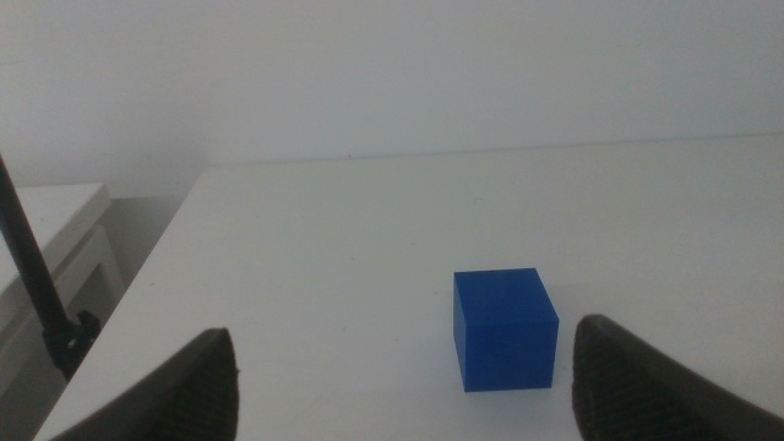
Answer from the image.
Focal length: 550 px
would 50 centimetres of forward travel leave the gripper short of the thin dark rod no
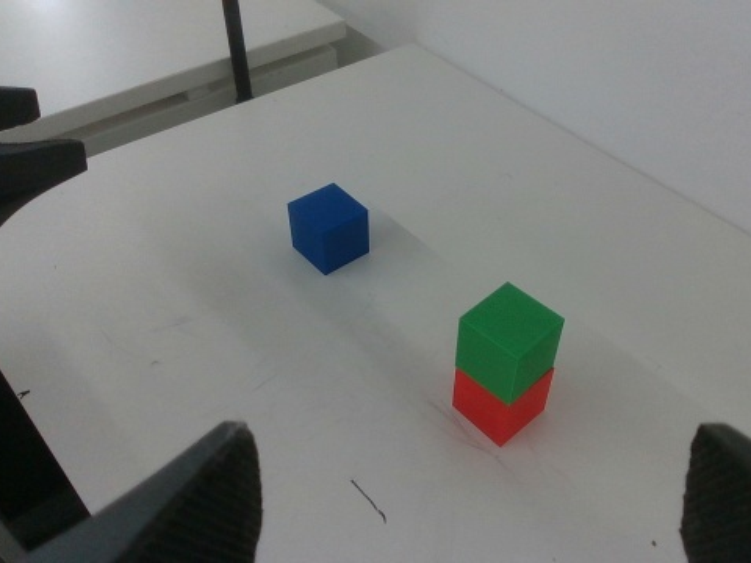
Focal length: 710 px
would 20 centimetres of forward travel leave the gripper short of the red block yes
